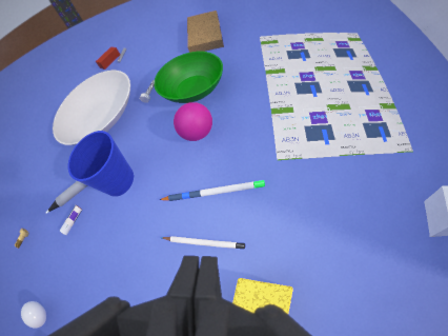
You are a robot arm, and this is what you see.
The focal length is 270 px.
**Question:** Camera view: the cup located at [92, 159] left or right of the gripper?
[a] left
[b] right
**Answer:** a

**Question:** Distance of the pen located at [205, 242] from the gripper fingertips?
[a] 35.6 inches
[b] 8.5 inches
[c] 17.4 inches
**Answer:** b

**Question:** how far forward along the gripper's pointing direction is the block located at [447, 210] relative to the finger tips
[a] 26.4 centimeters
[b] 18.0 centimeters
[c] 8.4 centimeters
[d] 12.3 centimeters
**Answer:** d

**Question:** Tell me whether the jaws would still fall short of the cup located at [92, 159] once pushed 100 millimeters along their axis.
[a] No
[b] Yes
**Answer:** b

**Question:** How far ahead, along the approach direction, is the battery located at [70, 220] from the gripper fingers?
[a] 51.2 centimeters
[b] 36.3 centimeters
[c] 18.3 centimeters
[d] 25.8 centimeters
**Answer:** d

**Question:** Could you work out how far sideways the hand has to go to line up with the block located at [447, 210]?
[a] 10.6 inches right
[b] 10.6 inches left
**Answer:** a

